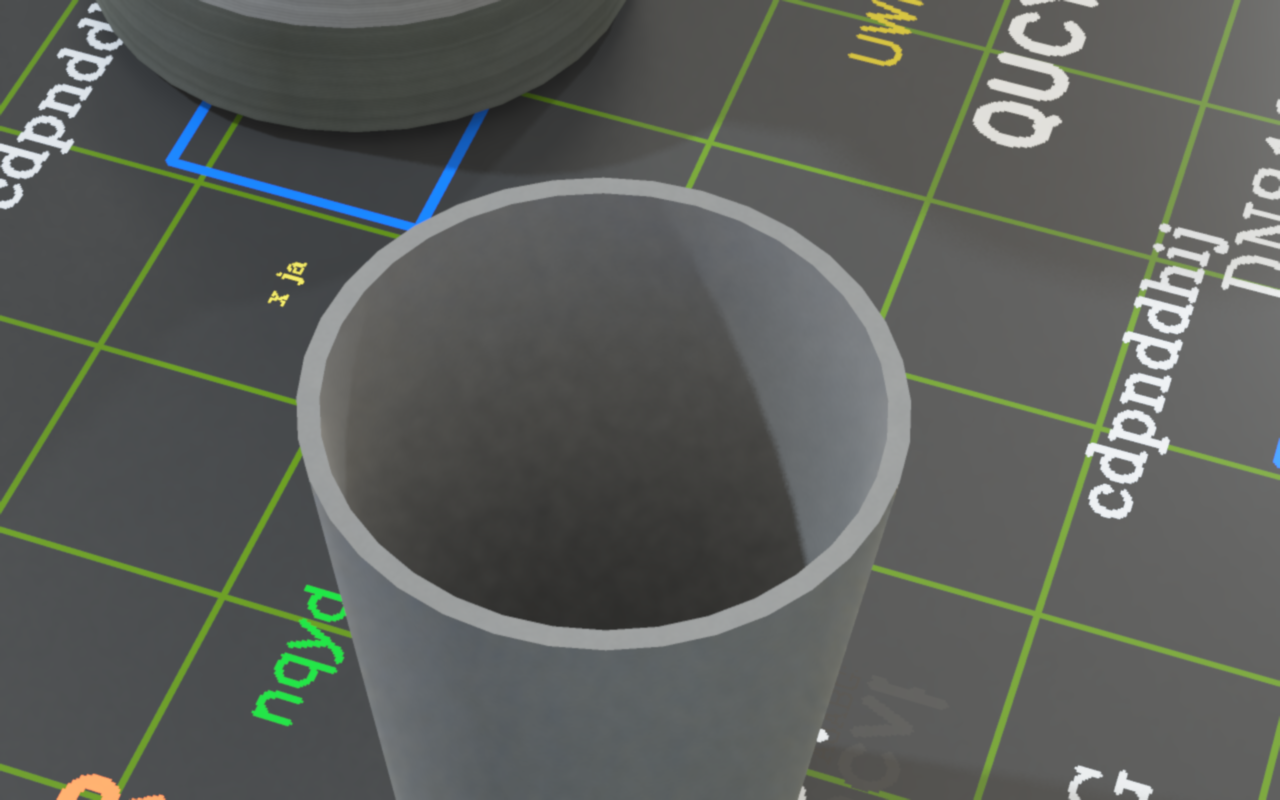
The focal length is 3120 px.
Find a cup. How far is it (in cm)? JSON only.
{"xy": [601, 491], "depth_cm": 47.6}
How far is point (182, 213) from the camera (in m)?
0.586
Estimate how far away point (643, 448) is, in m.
0.469
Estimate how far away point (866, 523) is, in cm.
39.9
